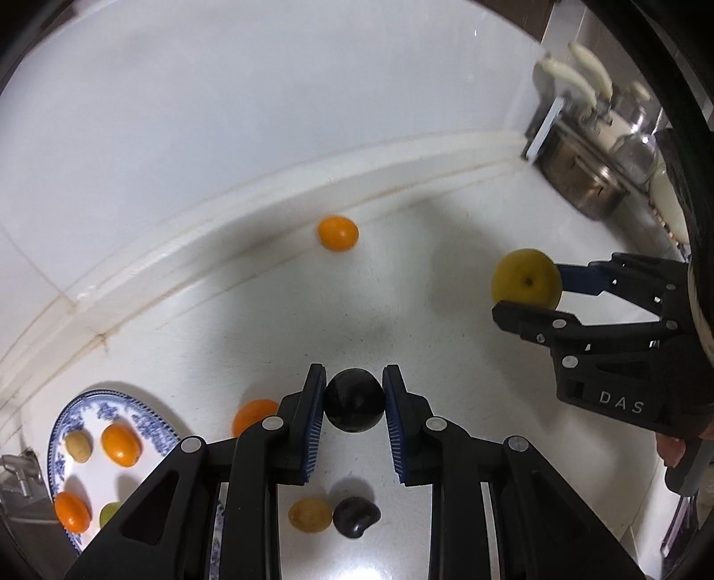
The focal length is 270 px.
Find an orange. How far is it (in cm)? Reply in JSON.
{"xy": [338, 232], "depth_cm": 22.9}
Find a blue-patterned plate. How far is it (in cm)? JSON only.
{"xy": [147, 416], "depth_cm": 14.7}
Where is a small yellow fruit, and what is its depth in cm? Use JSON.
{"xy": [310, 515], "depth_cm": 12.8}
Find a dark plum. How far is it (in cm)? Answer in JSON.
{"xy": [354, 406], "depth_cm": 10.3}
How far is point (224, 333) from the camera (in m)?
0.201
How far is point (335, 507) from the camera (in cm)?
14.8
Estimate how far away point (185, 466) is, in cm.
5.4
